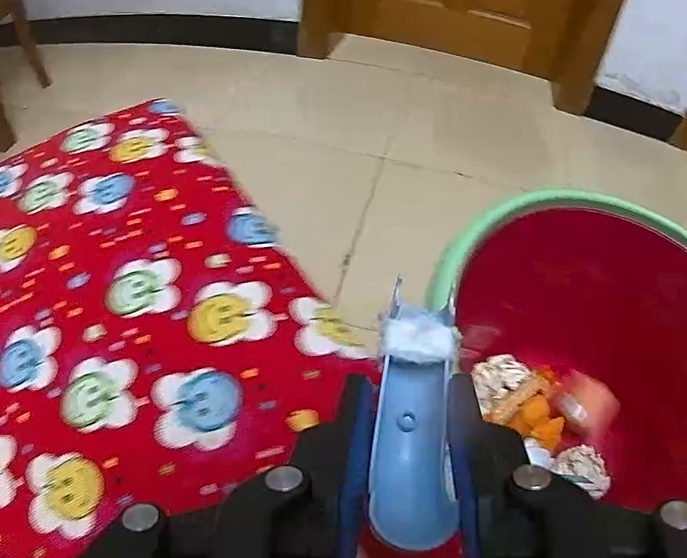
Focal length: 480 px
Given the white wad at x=419, y=338 and the bench at x=31, y=334, the farther one from the lens is the bench.
Between the white wad at x=419, y=338 and the bench at x=31, y=334, the distance is 7.9 inches.
Looking through the camera, pixel x=665, y=17 is about 40.5 inches away.
From the viewpoint of this photo, pixel x=423, y=33 is 60.6 inches away.
In camera coordinates, pixel x=249, y=204 has a depth of 10.6 inches.
In camera coordinates, pixel x=485, y=58 has a depth of 60.6 inches.
Behind pixel x=448, y=479, at a greater camera distance, sits pixel x=661, y=41, by 39.2 inches.
